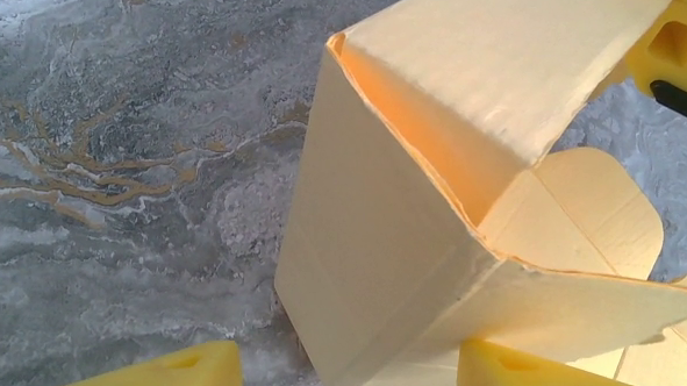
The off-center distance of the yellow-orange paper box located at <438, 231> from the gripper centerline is 1.4 cm right.
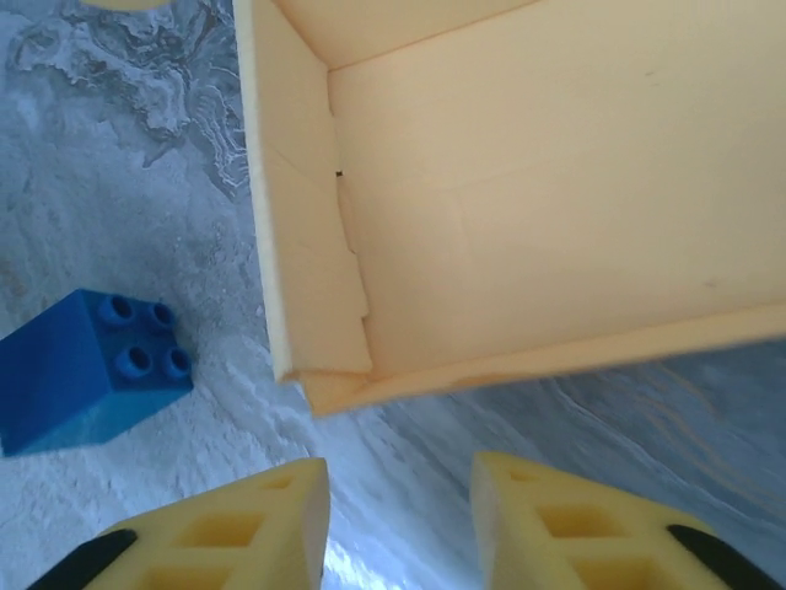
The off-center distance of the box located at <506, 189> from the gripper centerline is 3.0 cm right.
